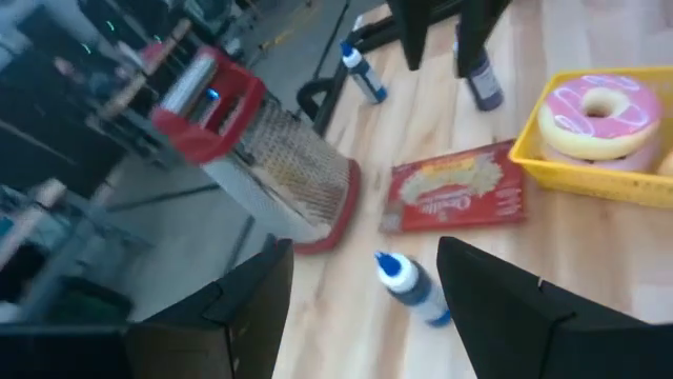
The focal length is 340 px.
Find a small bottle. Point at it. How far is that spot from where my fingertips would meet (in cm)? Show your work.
Where the fingertips would meet: at (370, 252), depth ~ 11.0 cm
Small bottle: at (403, 275), depth ~ 26.2 cm
Ahead = object depth - fingertip depth = 26.2 - 11.0 = 15.2 cm
Right of the fingertips ~ 3.9 cm
Down from the fingertips ~ 4.4 cm
Total distance = sqrt(ahead**2 + right**2 + down**2) = sqrt(15.2**2 + 3.9**2 + 4.4**2) = 16.3 cm
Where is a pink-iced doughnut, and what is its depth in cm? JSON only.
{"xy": [599, 116], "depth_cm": 28.6}
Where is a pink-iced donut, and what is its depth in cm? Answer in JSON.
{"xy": [636, 162], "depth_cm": 27.0}
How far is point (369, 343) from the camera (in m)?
0.349
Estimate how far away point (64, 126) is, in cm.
355.6
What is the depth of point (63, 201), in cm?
265.9
